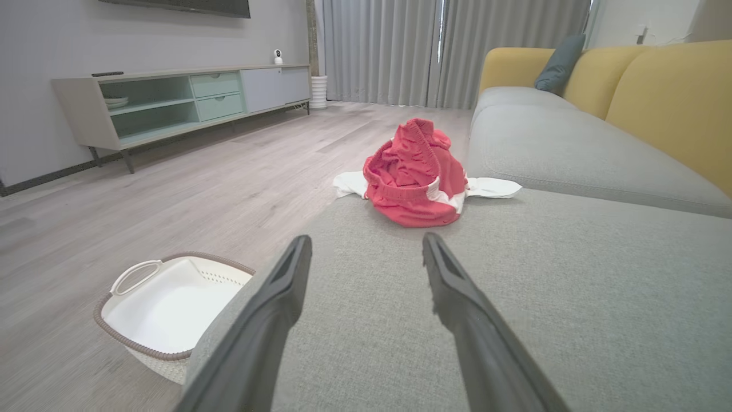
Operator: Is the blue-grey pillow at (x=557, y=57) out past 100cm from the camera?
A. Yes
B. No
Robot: A.
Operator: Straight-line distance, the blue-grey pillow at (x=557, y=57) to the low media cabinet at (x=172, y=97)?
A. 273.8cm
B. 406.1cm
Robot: A.
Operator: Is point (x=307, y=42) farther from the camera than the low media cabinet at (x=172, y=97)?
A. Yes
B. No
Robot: A.
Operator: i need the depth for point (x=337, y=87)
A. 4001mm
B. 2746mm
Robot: A.
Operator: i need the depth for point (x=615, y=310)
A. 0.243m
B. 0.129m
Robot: A.
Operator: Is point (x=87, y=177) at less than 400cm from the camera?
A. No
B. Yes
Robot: B.
